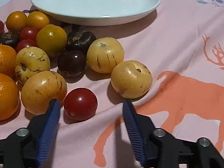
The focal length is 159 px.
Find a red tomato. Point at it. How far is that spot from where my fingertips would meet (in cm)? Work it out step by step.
Where the fingertips would meet: pixel (93, 106), depth ≈ 12.9 cm
Red tomato: pixel (80, 104), depth ≈ 12.7 cm
Forward = object depth − fingertip depth = 12.7 − 12.9 = -0.2 cm
Right of the fingertips ≈ -1.1 cm
Down from the fingertips ≈ -0.2 cm
Distance = √(forward² + right² + down²) = √((-0.2)² + (-1.1)² + (-0.2)²) = 1.1 cm
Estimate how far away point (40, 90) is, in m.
0.124
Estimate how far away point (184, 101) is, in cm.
14.9
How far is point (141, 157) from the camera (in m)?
0.066
